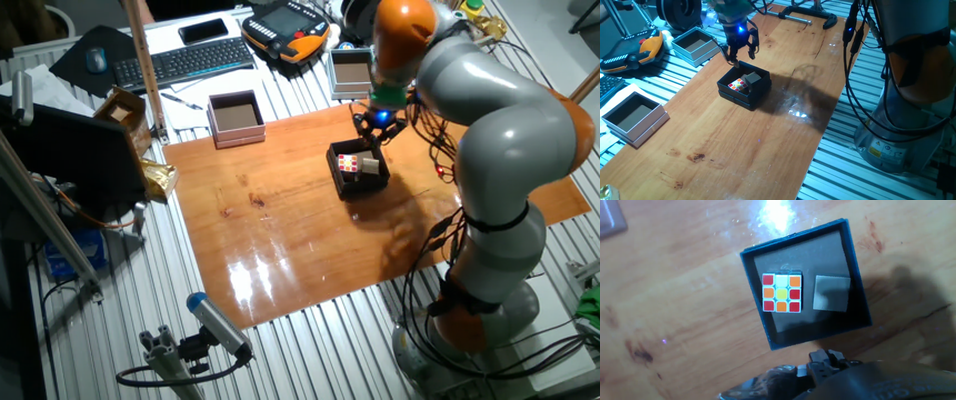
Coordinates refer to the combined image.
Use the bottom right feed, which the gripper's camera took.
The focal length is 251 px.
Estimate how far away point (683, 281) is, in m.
0.424
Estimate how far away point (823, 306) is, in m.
0.363
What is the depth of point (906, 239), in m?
0.394
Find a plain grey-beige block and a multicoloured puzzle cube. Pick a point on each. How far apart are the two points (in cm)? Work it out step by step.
Plain grey-beige block: pixel (832, 293), depth ≈ 35.8 cm
Multicoloured puzzle cube: pixel (782, 293), depth ≈ 35.6 cm
Gap across the image ≈ 7.1 cm
Depth gap = 35.8 - 35.6 = 0.2 cm
Total distance = √(gap across the image² + depth gap²) = √(7.1² + 0.2²) = 7.1 cm
